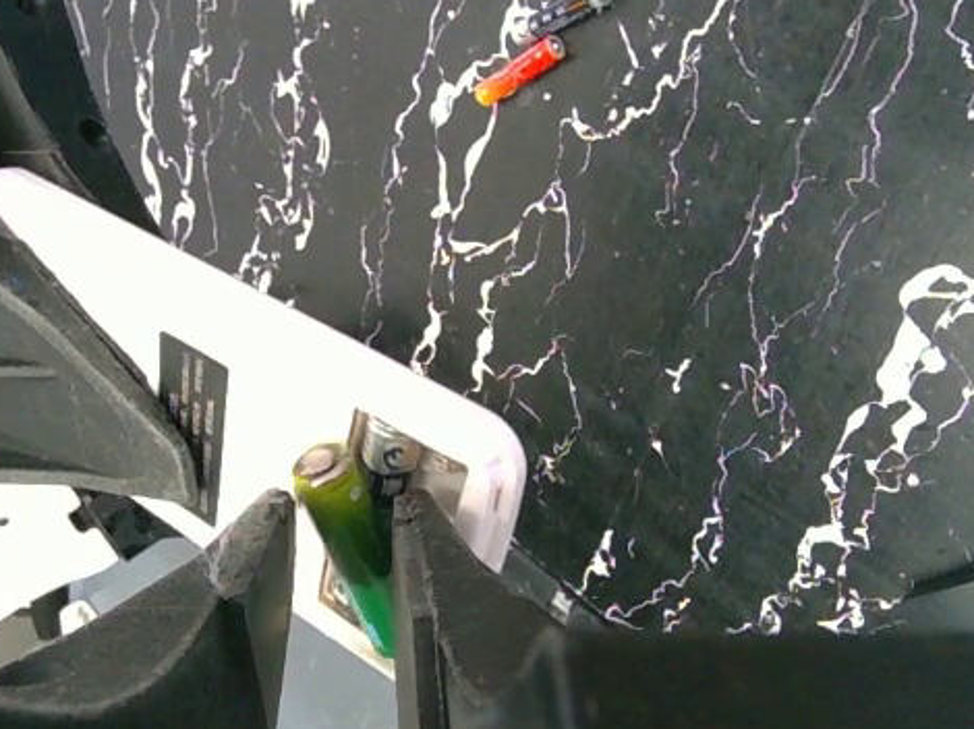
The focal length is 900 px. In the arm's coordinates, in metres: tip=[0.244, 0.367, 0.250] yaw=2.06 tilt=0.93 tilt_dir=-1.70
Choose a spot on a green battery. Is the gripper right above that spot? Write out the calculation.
Green battery: at (330, 491)
Where the gripper would land: (337, 508)
Error right in the image ≈ 0.003 m
Error up in the image ≈ 0.006 m
Image right, in the arm's axes = (cos(yaw), sin(yaw)) = (cos(2.06), sin(2.06)) = (-0.470, 0.883)
Image up, in the arm's axes = (-sin(yaw), cos(yaw)) = (-0.883, -0.470)
Move = error right × image right + error up × image up = 0.003 × (-0.470, 0.883) + 0.006 × (-0.883, -0.470) = (-0.007, 0.000) m
Goal = tip + move = (0.244, 0.367) + (-0.007, 0.000) = (0.237, 0.367) m
Distance to move = √((-0.007)² + 0.000²) = 0.007 m
Lined up (within 0.02 m)? 0.007 < 0.02, so yes
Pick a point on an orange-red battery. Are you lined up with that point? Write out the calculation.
Orange-red battery: at (546, 52)
Where the gripper would land: (337, 508)
Error right in the image ≈ -0.131 m (as if seen from straight overhead; perspective puts the point's pixel right of the landing spot)
Error up in the image ≈ 0.066 m
Image right, in the arm's axes = (cos(yaw), sin(yaw)) = (cos(2.06), sin(2.06)) = (-0.470, 0.883)
Image up, in the arm's axes = (-sin(yaw), cos(yaw)) = (-0.883, -0.470)
Move = error right × image right + error up × image up = -0.131 × (-0.470, 0.883) + 0.066 × (-0.883, -0.470) = (0.003, -0.147) m
Goal = tip + move = (0.244, 0.367) + (0.003, -0.147) = (0.247, 0.220) m
Distance to move = √(0.003² + (-0.147)²) = 0.147 m
Lined up (within 0.02 m)? 0.147 ≥ 0.02, so no
